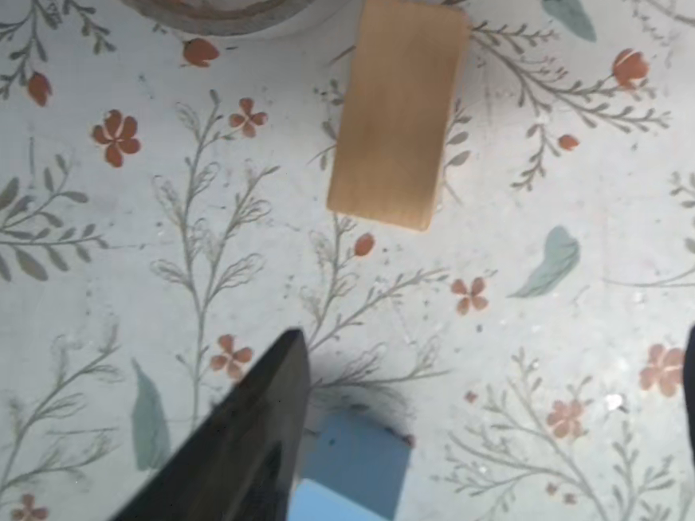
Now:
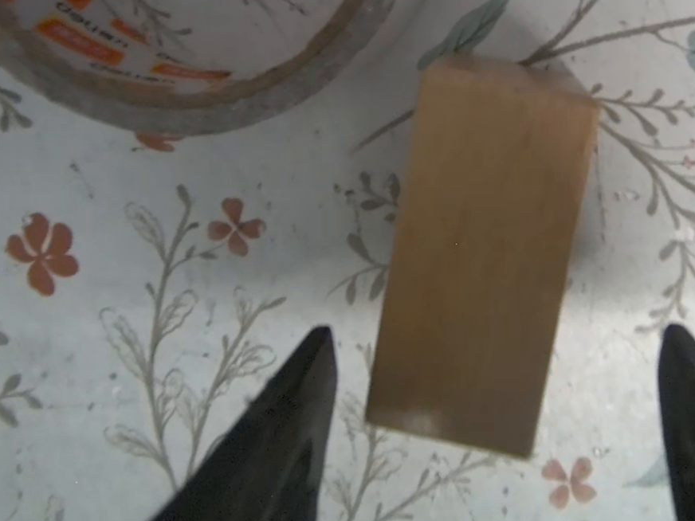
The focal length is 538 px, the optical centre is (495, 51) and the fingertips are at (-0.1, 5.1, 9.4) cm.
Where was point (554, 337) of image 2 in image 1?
[442, 156]
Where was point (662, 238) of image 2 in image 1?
[528, 122]
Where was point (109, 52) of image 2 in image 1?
out of view
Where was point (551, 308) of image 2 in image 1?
[438, 134]
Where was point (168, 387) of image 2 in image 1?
[196, 231]
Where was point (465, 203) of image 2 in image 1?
[387, 72]
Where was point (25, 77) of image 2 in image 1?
[128, 2]
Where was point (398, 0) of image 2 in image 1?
out of view
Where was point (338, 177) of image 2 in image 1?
[316, 83]
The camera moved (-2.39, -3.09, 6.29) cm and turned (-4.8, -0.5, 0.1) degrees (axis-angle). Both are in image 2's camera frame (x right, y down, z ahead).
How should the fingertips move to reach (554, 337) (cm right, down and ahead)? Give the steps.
Same point in image 1: (442, 156)
Lens distortion: small
Without the rotation = (442, 156) rotated by (4.8, 0.5, -0.1) degrees = (448, 110)
Parallax in y = 110 - 337 = -227 px
Pixels from centre = 110 - 51 = 59 px
Depth = (focal length · move down - pixels from centre · move ahead) / parallax = (538 · (-3.09) - 59 · 6.29) / (-227) = (-1662.42 - 371.11) / (-227) = -2033.53 / (-227) = 9.0 cm
Right of the camera ≈ 1.0 cm
Down from the camera ≈ 4.4 cm
Offset = (right, down, depth) - fingertips = (1.0, 4.4, 9.0) - (-0.1, 5.1, 9.4) = (1.1, -0.7, -0.4) cm
If I closed now, would that point be between the fingertips? yes
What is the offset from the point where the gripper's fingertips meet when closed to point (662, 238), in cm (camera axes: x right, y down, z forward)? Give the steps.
Same point in image 1: (528, 122)
Lens distortion: small
Without the rotation = (528, 122) rotated by (4.8, 0.5, -0.1) degrees = (533, 77)
Parallax in y = 77 - 238 = -161 px
Pixels from centre = 77 - 51 = 26 px
Depth = (focal length · move down - pixels from centre · move ahead) / parallax = (538 · (-3.09) - 26 · 6.29) / (-161) = (-1662.42 - 163.54) / (-161) = -1825.96 / (-161) = 11.3 cm
Right of the camera ≈ 3.5 cm
Down from the camera ≈ 3.7 cm
Offset = (right, down, depth) - fingertips = (3.5, 3.7, 11.3) - (-0.1, 5.1, 9.4) = (3.6, -1.4, 1.9) cm
If I closed now, would that point be between the fingertips? no
